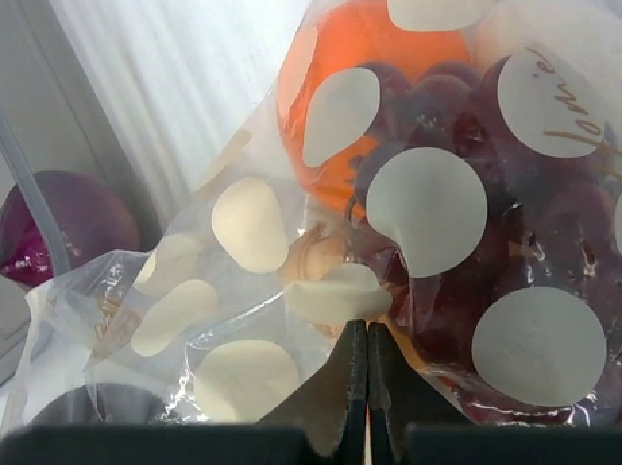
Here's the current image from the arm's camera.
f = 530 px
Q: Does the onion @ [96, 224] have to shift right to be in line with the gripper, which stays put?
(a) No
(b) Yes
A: (b) Yes
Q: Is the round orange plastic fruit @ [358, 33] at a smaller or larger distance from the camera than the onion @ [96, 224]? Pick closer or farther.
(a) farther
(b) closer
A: (b) closer
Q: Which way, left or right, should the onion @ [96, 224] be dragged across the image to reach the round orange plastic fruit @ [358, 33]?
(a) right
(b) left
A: (a) right
